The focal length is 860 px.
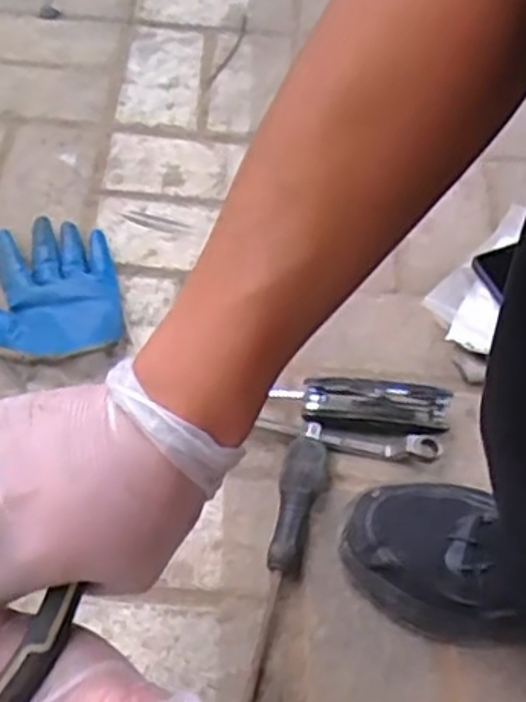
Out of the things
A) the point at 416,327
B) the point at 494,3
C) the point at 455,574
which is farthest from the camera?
the point at 416,327

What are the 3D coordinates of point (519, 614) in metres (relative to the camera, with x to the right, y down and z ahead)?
(0.161, 0.166, 0.558)

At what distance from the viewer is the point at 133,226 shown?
78.3 centimetres

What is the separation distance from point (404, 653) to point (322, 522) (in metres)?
0.103

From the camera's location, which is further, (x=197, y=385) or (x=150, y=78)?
(x=150, y=78)

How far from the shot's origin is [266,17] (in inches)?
38.24

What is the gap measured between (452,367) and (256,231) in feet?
1.420

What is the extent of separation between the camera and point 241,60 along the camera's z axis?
0.932 metres

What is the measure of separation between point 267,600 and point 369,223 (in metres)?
0.342

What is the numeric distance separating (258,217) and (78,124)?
59.3 centimetres

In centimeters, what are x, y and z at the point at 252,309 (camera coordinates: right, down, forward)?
(-0.4, -1.6, 32.6)

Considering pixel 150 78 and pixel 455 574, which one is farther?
pixel 150 78

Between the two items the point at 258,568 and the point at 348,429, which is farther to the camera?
the point at 348,429

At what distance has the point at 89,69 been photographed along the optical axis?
905mm

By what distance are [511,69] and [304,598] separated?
40.1 cm

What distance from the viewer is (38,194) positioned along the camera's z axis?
2.650 feet

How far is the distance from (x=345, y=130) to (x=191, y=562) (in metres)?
0.381

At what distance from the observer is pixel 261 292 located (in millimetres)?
324

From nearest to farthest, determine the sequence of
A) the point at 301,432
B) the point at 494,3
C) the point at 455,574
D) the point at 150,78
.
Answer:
1. the point at 494,3
2. the point at 455,574
3. the point at 301,432
4. the point at 150,78

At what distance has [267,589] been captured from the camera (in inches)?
23.69

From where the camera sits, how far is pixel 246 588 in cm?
59.9

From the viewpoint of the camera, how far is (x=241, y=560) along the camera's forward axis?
24.08 inches

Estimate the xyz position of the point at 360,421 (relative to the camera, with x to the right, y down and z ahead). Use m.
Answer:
(0.076, 0.055, 0.680)
